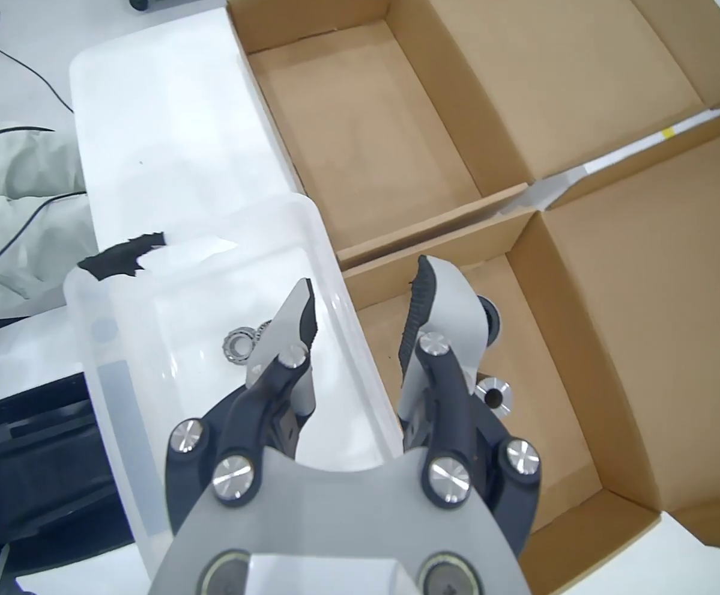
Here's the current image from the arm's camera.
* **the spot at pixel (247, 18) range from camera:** 287 millimetres.
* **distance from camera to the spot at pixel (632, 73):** 243 millimetres.
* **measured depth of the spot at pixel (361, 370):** 215 millimetres.
